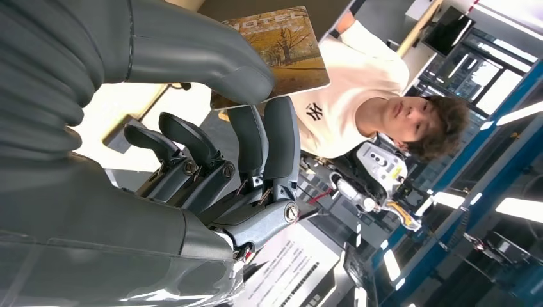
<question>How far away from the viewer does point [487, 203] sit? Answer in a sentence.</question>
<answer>The camera sees point [487, 203] at a depth of 3.65 m.</answer>
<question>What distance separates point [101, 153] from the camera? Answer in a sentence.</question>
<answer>In camera coordinates, point [101, 153] has a depth of 0.52 m.</answer>
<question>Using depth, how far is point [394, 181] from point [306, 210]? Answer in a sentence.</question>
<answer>The actual distance between point [394, 181] and point [306, 210] is close to 1.75 m.</answer>
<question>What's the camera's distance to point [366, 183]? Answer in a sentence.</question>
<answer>The scene depth at point [366, 183] is 2.00 m.</answer>
